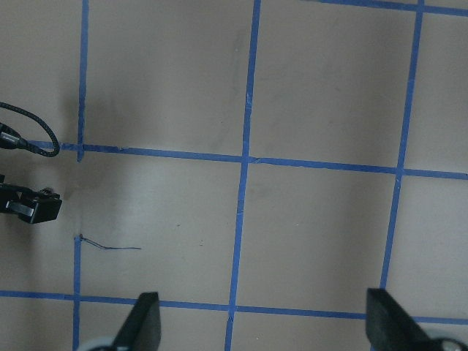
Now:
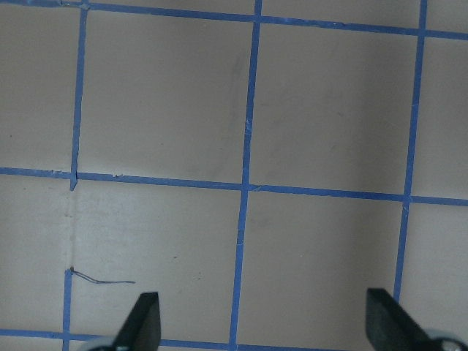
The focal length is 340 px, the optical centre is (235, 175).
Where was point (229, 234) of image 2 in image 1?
[230, 204]
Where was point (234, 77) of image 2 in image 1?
[235, 51]
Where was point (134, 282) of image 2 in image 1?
[140, 248]
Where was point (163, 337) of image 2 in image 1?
[167, 299]
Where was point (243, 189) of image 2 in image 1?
[243, 161]
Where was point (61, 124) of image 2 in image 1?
[67, 97]
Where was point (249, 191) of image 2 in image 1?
[249, 164]
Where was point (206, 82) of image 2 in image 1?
[208, 56]
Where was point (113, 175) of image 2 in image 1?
[118, 147]
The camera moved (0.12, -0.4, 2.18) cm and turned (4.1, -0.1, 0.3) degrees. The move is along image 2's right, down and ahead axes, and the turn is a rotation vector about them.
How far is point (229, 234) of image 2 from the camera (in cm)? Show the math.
Same point in image 1: (230, 204)
Lens distortion: small
Corrected for the turn = (230, 204) rotated by (-4.1, 0.1, -0.3) degrees = (231, 229)
Shift in y = 229 - 234 = -5 px, too small to triangulate
Depth ~ 49.7 cm
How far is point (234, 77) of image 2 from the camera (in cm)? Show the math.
Same point in image 1: (235, 51)
Lens distortion: small
Corrected for the turn = (235, 51) rotated by (-4.1, 0.1, -0.3) degrees = (235, 78)
Shift in x = 235 - 234 = 1 px, too small to triangulate
Depth ~ 48.4 cm
